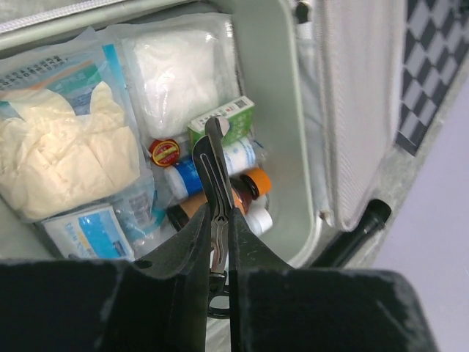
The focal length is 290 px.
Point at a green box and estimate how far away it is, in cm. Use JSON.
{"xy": [238, 111], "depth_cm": 23.9}
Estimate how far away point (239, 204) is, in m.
0.263
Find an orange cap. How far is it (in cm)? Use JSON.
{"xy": [258, 175], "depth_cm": 28.2}
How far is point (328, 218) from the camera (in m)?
0.283
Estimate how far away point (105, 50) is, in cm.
18.6
